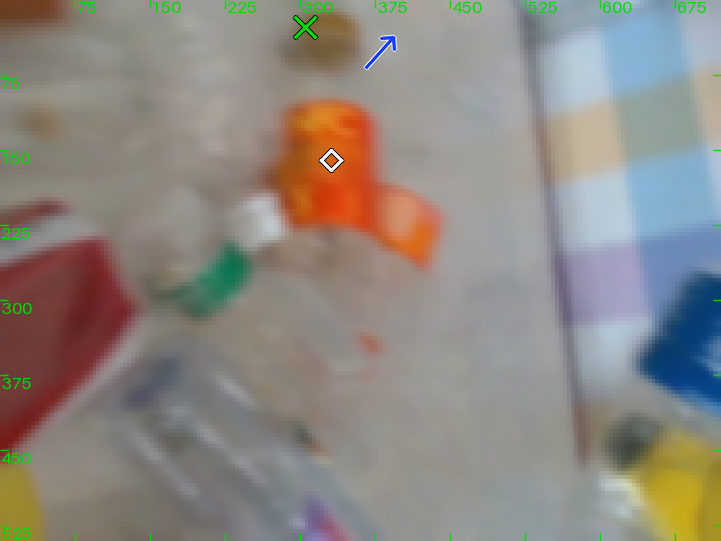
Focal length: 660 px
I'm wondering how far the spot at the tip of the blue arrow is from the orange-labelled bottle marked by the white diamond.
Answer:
~229 millimeters
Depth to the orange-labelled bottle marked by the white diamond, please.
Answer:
~351 millimeters
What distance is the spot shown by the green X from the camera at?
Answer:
~397 millimeters
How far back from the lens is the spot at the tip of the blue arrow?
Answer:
~533 millimeters
